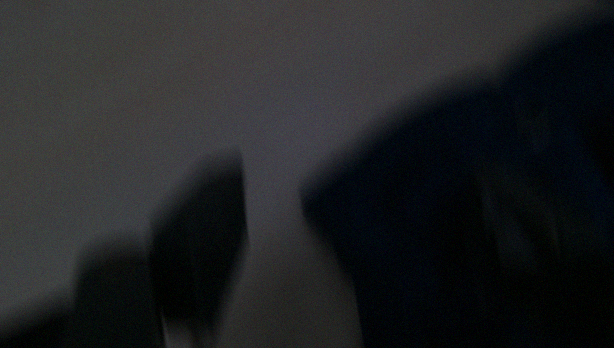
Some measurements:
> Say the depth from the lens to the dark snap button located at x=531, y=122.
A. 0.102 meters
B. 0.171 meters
A.
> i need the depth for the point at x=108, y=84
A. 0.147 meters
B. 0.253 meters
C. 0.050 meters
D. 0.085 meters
A.
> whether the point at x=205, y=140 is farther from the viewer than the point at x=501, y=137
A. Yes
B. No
A.
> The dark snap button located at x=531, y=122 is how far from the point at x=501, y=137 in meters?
0.010 meters
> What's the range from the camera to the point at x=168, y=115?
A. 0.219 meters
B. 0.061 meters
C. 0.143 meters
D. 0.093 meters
C.
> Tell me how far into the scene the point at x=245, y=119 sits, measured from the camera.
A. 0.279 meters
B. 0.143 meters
B.
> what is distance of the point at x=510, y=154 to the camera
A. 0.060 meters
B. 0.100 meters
B.
